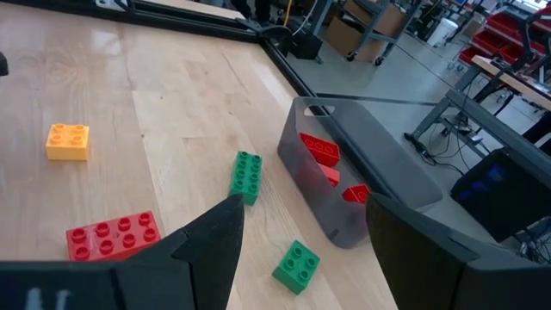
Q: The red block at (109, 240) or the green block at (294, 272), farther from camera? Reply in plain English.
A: The green block is more distant.
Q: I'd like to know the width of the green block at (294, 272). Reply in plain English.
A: That'd be about 31 mm.
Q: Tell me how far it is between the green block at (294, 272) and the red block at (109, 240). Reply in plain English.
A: Roughly 159 mm.
